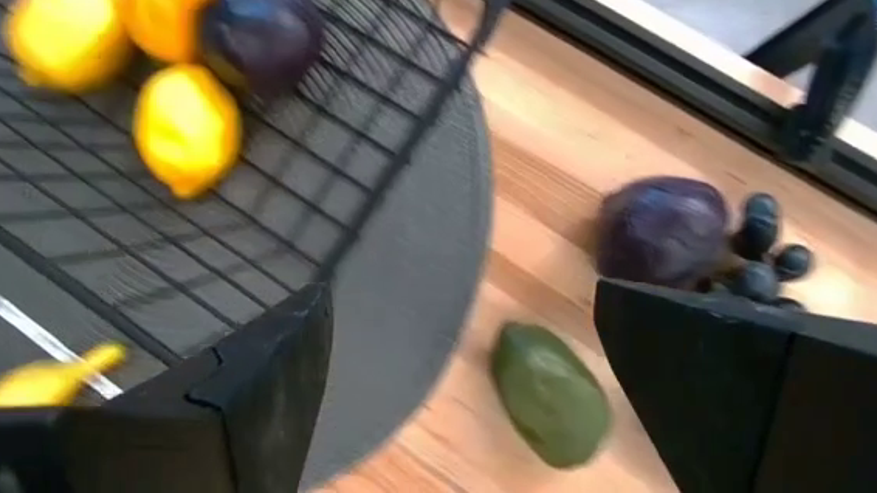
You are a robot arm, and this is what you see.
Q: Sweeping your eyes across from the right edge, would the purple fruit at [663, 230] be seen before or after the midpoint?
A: before
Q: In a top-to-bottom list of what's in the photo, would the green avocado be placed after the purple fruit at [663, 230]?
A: yes
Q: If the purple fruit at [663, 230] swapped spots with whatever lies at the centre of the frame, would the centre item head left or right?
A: right
